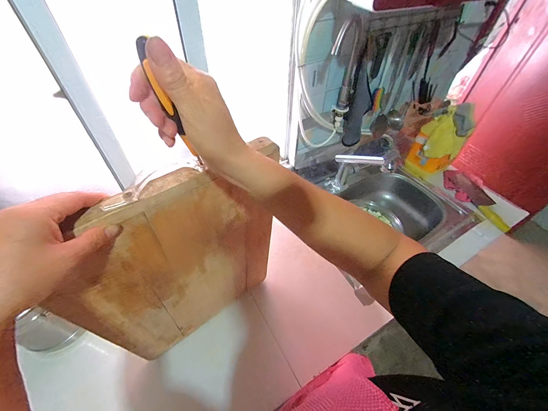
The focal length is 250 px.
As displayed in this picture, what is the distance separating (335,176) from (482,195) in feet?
2.037

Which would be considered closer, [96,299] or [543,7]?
[96,299]

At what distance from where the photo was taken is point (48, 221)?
8.07 inches

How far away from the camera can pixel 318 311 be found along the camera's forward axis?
0.738 meters

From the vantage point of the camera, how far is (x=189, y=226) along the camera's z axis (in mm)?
352

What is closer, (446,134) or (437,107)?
(446,134)

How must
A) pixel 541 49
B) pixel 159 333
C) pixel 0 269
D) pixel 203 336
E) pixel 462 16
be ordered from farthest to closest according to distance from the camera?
pixel 541 49
pixel 462 16
pixel 203 336
pixel 159 333
pixel 0 269

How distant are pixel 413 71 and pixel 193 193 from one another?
3.609ft

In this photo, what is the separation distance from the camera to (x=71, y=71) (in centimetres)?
46.0

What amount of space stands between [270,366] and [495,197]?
1.116 metres

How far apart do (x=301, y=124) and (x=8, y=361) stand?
2.667 ft

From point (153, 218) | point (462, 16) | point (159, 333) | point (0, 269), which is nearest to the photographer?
point (0, 269)

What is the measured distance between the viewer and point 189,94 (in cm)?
19.9

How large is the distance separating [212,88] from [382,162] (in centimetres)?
67.3

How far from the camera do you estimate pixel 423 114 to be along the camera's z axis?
44.60 inches

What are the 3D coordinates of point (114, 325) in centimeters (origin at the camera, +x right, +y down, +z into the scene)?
(-24.4, 18.5, 37.7)

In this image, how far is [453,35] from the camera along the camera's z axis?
3.203ft

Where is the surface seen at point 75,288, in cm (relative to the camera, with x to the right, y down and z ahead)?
(-22.7, 9.5, 28.1)

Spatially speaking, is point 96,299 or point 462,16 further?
point 462,16

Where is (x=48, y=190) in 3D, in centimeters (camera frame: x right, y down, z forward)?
(-53.6, -3.7, 58.7)

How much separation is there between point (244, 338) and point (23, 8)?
30.51 inches

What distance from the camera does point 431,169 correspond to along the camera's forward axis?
1.114 meters

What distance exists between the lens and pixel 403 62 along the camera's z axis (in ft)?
3.061
